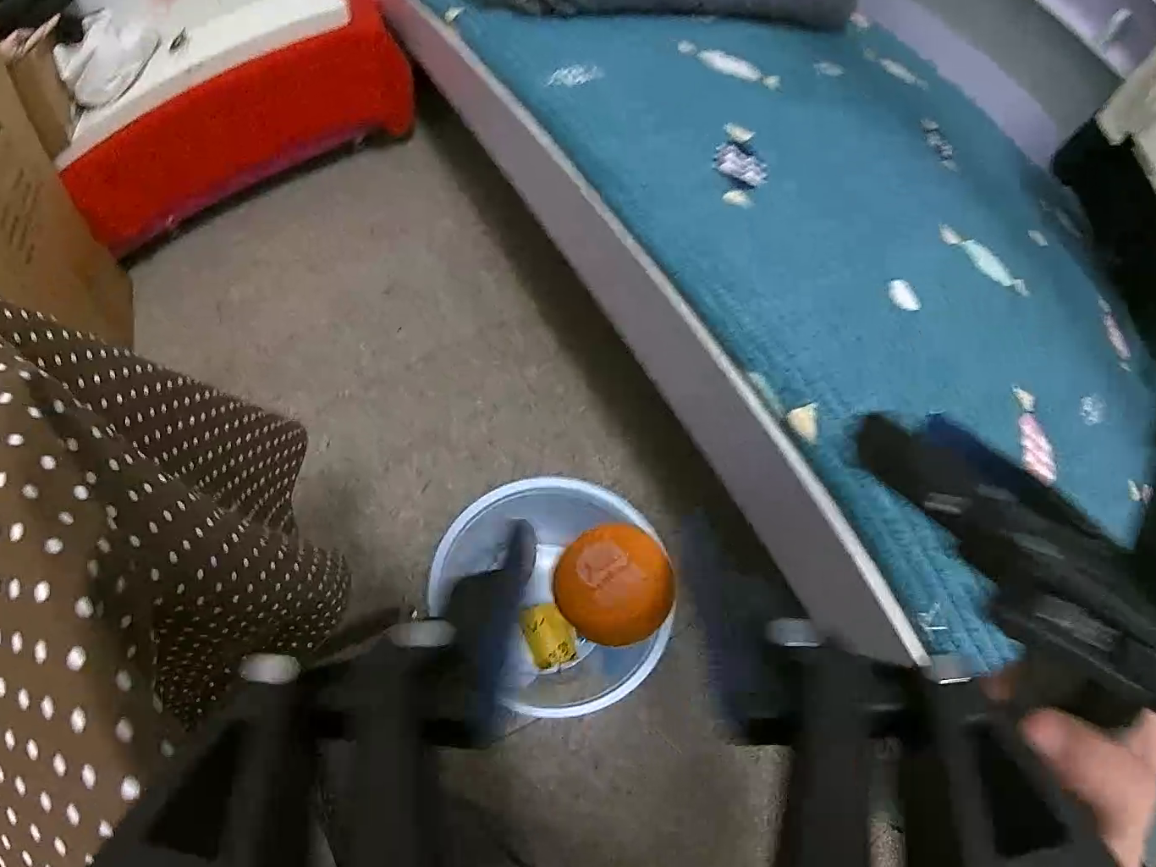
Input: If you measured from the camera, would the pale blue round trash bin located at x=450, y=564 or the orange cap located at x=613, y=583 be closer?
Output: Going with the orange cap.
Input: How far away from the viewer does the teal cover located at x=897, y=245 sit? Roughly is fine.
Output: That's 55 cm.
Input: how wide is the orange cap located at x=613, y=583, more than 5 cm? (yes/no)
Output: No.
